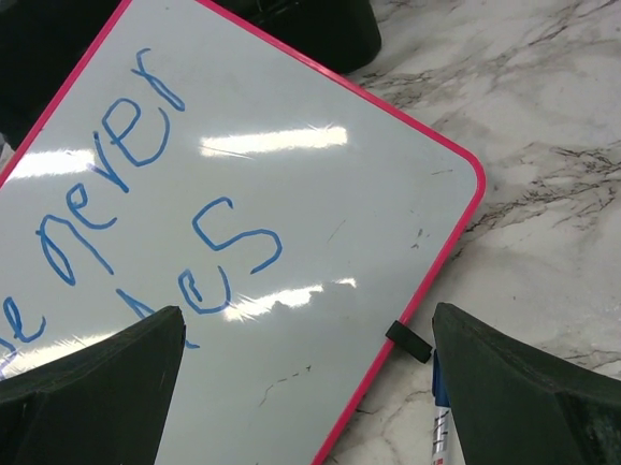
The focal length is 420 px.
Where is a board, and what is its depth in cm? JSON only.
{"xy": [204, 172], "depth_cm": 29.7}
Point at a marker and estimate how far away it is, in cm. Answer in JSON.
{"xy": [441, 434], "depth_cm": 27.4}
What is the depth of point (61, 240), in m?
0.294
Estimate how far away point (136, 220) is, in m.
0.294
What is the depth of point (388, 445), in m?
0.290
